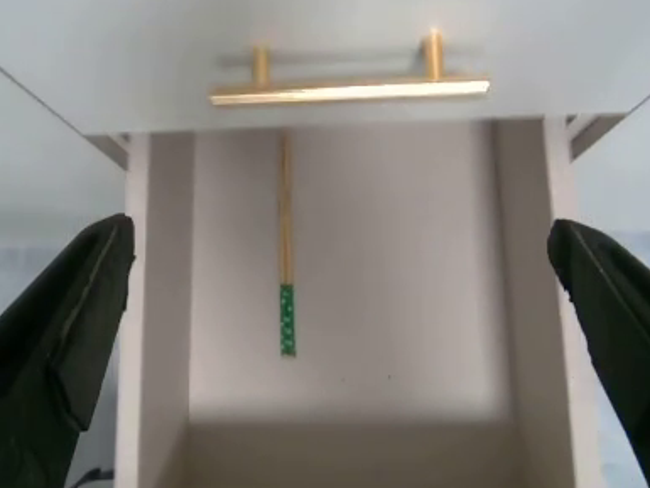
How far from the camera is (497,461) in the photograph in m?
0.554

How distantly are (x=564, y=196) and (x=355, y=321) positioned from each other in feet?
0.777

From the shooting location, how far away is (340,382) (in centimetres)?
57.2

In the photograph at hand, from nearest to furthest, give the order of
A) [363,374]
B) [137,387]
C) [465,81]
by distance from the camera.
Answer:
[465,81] → [137,387] → [363,374]

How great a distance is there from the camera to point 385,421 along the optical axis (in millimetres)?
565

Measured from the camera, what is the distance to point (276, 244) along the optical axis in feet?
1.924

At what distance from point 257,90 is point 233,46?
3.7 cm

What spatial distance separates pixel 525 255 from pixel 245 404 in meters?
0.313

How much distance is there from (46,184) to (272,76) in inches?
11.19

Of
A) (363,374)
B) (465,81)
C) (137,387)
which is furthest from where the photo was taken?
(363,374)

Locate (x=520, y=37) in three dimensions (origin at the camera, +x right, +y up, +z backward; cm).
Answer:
(10.0, 10.6, -28.9)

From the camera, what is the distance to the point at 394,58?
0.302 m

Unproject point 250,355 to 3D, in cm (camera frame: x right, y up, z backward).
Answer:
(-7.9, -11.6, -57.6)

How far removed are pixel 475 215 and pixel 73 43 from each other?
1.390 feet

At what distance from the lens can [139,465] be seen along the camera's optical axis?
42.8cm

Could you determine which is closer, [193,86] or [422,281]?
[193,86]

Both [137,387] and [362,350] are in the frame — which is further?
[362,350]

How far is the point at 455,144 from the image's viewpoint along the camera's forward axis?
1.916ft

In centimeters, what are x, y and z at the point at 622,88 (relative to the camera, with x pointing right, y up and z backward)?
(18.6, 9.8, -35.5)

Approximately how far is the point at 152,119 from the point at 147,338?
0.615 ft

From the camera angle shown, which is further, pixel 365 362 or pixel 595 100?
pixel 365 362

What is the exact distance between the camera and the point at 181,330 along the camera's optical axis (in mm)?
541

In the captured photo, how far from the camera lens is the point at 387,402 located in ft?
1.865
